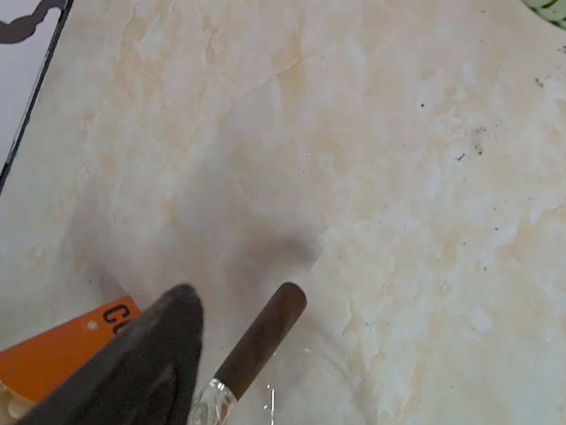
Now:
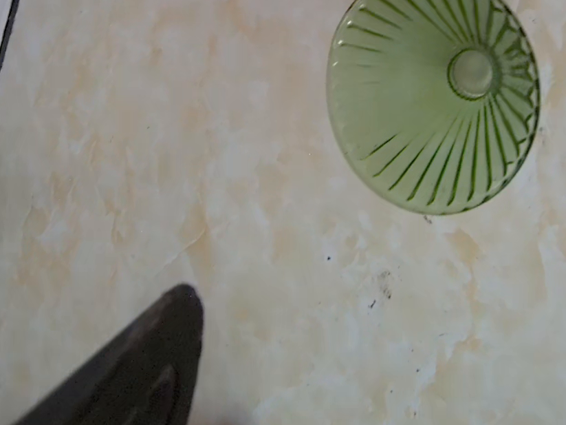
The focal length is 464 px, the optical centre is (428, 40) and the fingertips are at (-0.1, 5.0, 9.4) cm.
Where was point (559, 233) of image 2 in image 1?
out of view
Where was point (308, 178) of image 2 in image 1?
[414, 23]
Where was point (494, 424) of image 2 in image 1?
out of view
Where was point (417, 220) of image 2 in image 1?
[526, 81]
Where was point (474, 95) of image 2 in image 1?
out of view
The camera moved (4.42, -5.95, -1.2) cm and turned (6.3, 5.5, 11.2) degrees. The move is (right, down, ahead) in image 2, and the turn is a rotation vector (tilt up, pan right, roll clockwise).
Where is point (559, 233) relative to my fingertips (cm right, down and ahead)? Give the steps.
Same point in image 1: out of view, so can't triangulate
Estimated depth: about 25.1 cm
Right of the camera: about 7.1 cm
Down from the camera: about 9.8 cm
From the fingertips = (right, down, depth) - fingertips = (7.1, 9.8, 25.1) - (-0.1, 5.0, 9.4) = (7.2, 4.8, 15.7) cm
Between the fingers? no
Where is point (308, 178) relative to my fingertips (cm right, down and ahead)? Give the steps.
Same point in image 1: (414, 23)
Lens distortion: small, but non-square pixels can throw off triangulation
Estimated depth: about 31.0 cm
Right of the camera: about -8.0 cm
Down from the camera: about 8.7 cm
From the fingertips = (right, down, depth) - fingertips = (-8.0, 8.7, 31.0) - (-0.1, 5.0, 9.4) = (-7.9, 3.7, 21.6) cm
Between the fingers? no
